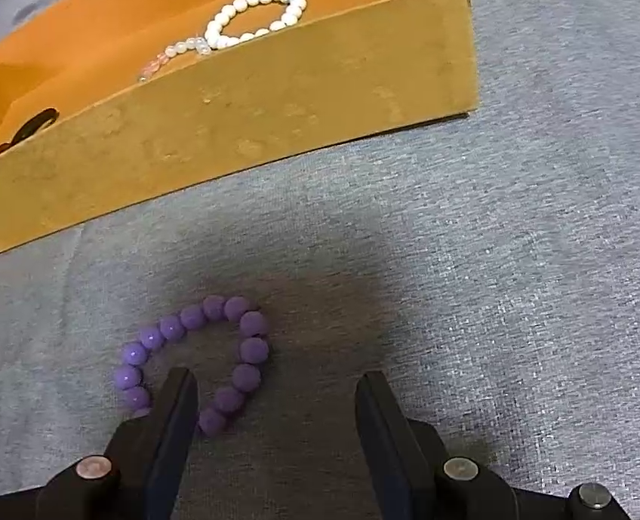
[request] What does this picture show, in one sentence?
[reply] A black gripper is positioned near a purple beaded bracelet on grey fabric, beside an open yellow-orange box with more beads inside.
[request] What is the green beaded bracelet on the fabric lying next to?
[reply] The bracelet on the fabric is purple, not green; it's by the gripper.
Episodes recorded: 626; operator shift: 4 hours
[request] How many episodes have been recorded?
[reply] 626 episodes
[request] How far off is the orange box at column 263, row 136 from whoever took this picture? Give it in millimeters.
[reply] around 185 mm
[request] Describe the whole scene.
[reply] A purple beaded bracelet lies on a grey woven fabric surface, with the two black jaws of a gripper reaching in from the bottom edge. At the top left is an open yellow-orange box holding a white beaded strand and a dark object that is only partly visible.
